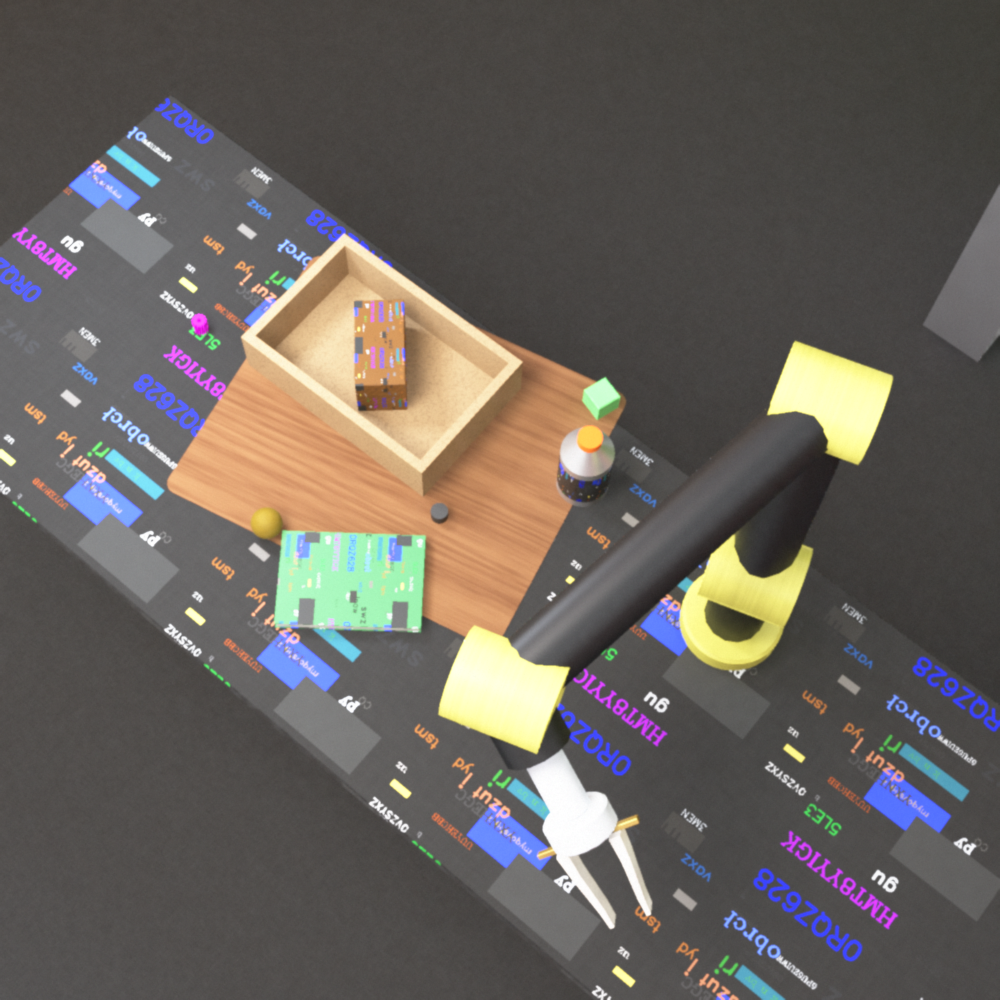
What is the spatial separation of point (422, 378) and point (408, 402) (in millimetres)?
40

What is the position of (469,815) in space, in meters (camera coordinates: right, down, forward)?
(-0.036, 0.371, 1.836)

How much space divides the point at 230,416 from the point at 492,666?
694mm

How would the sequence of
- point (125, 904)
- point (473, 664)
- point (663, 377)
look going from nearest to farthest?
point (473, 664) < point (125, 904) < point (663, 377)

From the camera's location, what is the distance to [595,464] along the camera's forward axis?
1.897 metres

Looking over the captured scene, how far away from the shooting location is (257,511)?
1.944 meters

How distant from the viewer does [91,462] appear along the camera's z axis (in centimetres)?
200.3

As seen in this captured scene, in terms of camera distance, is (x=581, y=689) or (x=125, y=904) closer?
(x=581, y=689)

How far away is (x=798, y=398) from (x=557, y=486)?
1.680ft

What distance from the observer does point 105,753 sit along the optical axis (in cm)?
272.8

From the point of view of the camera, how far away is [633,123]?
327.1 cm

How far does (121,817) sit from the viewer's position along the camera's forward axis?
2.685m

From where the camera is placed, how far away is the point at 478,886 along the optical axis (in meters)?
1.805

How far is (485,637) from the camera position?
4.969 ft

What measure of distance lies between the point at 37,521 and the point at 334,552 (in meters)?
0.380

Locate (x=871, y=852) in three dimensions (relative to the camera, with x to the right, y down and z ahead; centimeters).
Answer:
(43.5, 41.3, 182.9)

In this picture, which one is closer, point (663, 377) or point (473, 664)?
point (473, 664)
